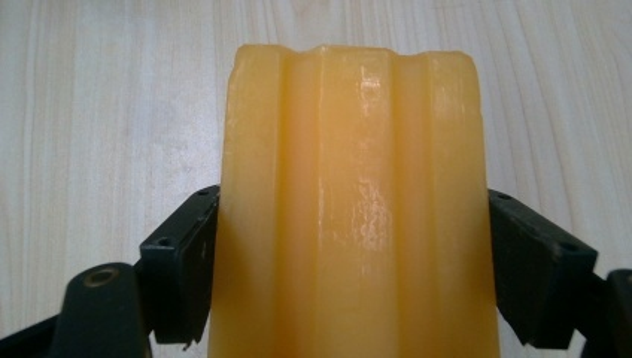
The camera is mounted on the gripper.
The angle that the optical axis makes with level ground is 79 degrees.
